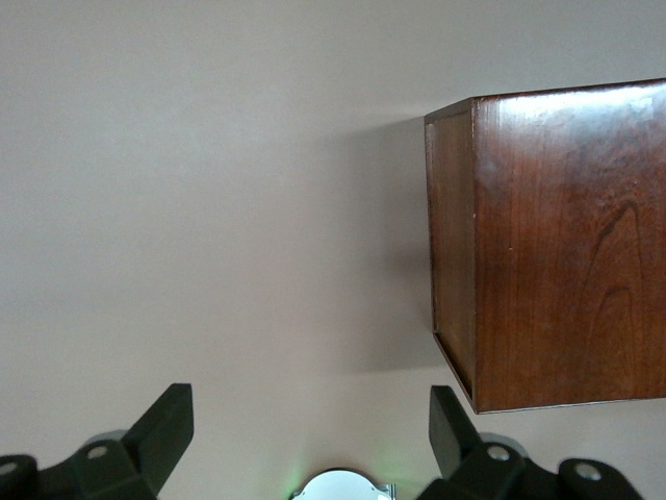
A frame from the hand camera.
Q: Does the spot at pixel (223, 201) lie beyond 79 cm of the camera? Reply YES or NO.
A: NO
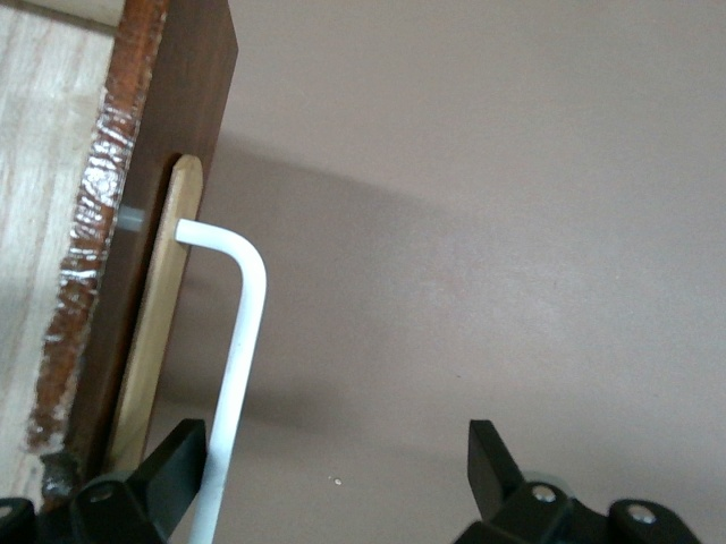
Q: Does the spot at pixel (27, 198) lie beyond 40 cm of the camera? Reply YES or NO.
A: NO
